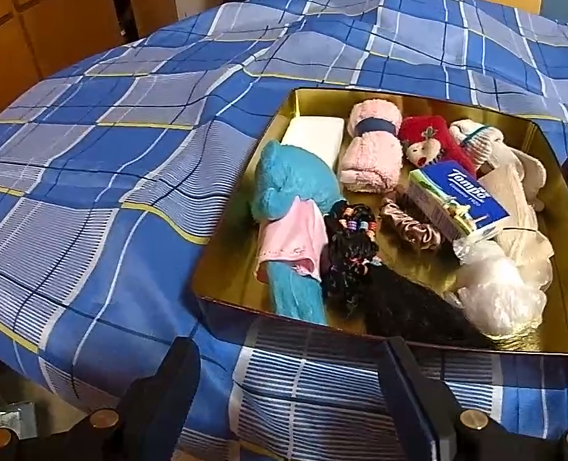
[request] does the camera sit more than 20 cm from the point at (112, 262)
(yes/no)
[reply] yes
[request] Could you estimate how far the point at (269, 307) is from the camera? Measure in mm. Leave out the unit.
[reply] 273
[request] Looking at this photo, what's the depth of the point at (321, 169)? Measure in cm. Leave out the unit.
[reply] 29.5
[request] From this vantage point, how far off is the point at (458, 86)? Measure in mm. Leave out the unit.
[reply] 485
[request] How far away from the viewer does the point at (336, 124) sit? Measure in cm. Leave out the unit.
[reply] 38.2
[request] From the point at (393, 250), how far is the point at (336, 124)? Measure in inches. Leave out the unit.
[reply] 6.2
